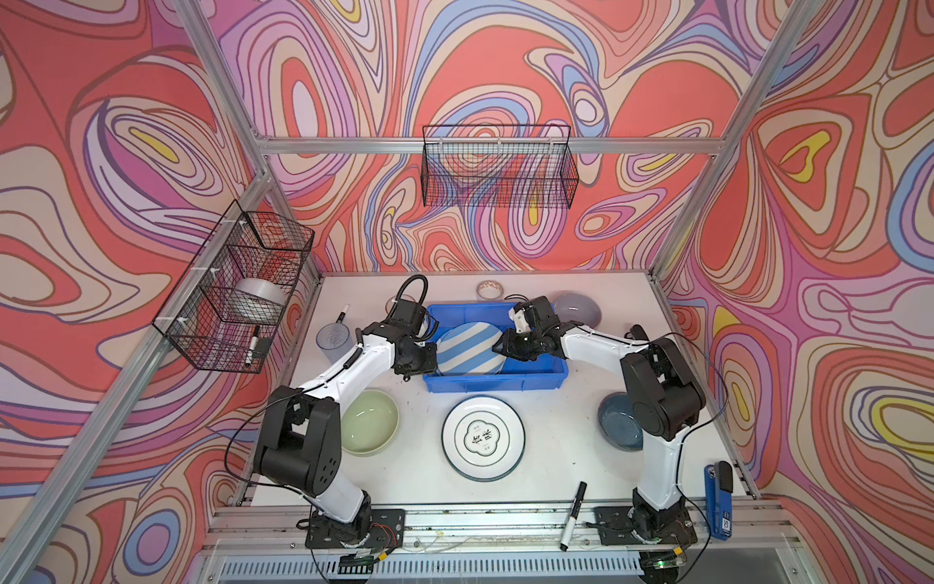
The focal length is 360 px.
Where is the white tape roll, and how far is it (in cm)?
(251, 298), 70.6 cm
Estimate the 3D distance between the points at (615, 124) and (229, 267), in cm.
99.1
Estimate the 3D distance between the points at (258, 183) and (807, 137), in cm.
125.4
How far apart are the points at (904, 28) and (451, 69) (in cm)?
78.2
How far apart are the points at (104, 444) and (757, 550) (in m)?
1.19
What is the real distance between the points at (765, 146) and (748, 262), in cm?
26.6
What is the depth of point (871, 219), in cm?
60.0
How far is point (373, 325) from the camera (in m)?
0.66
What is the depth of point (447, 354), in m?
1.00
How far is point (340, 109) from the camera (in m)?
0.88
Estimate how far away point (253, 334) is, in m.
0.76
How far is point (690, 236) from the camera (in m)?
1.11
